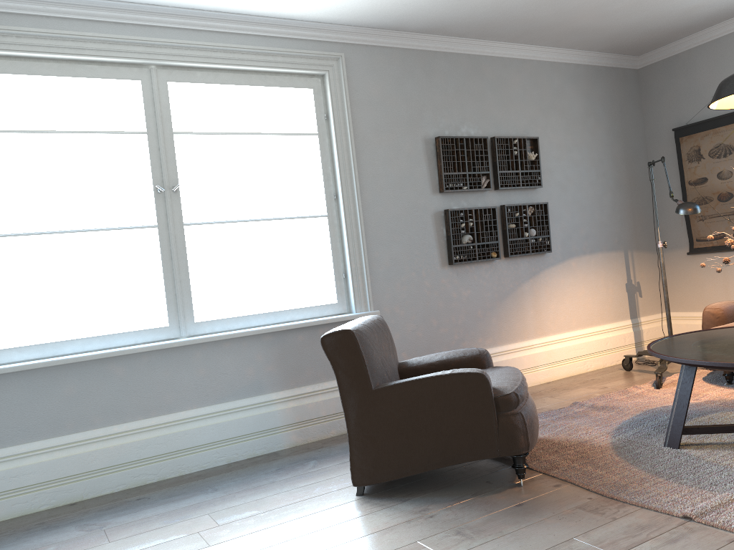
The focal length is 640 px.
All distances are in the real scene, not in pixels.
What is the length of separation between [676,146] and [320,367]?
382cm

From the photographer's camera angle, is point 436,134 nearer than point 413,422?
No

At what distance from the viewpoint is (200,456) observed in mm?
3727

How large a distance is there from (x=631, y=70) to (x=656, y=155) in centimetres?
83

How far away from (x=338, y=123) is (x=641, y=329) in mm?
3366

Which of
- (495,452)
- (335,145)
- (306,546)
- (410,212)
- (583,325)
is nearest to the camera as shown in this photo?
(306,546)

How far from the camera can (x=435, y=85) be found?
4.79 m

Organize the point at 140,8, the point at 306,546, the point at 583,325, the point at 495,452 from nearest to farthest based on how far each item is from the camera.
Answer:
the point at 306,546 < the point at 495,452 < the point at 140,8 < the point at 583,325

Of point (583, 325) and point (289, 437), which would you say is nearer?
point (289, 437)

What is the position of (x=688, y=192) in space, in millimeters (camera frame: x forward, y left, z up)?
(5606, -2835, 694)

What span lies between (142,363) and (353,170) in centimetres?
185

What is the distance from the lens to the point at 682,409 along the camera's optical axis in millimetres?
3100

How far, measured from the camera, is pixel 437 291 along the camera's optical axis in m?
4.68

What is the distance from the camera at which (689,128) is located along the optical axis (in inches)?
218

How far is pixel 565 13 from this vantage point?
4.60 meters

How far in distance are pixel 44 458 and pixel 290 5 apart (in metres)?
2.96

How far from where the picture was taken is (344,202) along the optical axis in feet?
14.2

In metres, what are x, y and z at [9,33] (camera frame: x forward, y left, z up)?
(3.39, 1.90, 1.27)

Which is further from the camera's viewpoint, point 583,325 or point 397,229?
point 583,325

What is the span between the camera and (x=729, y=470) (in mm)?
2746

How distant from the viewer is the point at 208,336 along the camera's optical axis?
377 cm

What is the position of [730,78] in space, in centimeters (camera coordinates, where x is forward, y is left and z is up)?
(299, -171, 91)

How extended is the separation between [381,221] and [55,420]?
2371 millimetres
